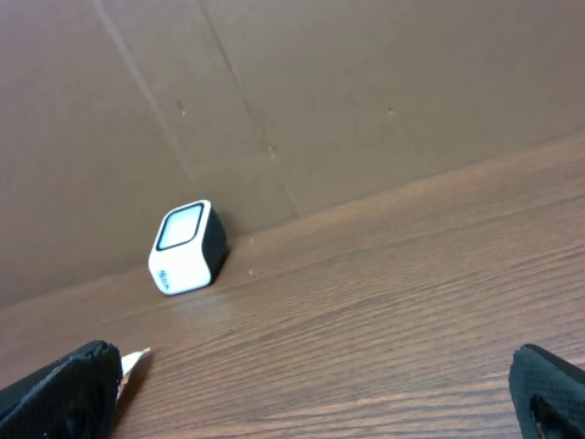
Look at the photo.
further back: the spot at pixel (355, 165) or the spot at pixel (340, 38) = spot at pixel (355, 165)
the spot at pixel (22, 193)/the spot at pixel (278, 360) closer to camera = spot at pixel (278, 360)
the spot at pixel (162, 89) depth (from camera) (inches) = 23.9
the spot at pixel (421, 101) observed depth (inches) = 21.6
the spot at pixel (475, 411) depth (from camera) (inches) = 10.1
